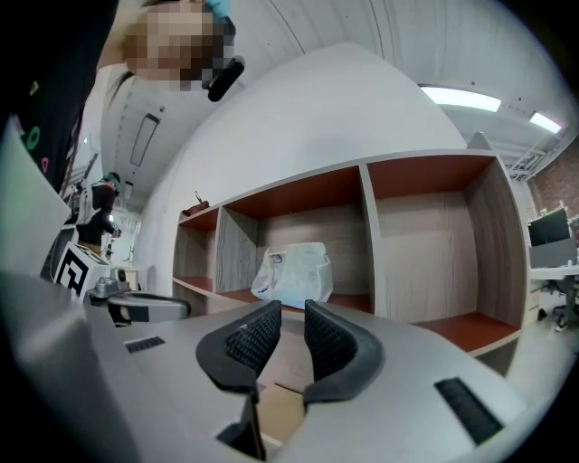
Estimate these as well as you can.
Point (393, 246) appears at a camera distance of 24.2 cm.
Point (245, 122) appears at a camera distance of 67.4 cm.
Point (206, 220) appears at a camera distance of 41.3 cm.
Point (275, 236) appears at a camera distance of 38.3 cm.
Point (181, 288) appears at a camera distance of 43.4 cm.
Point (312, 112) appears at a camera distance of 43.4 cm.
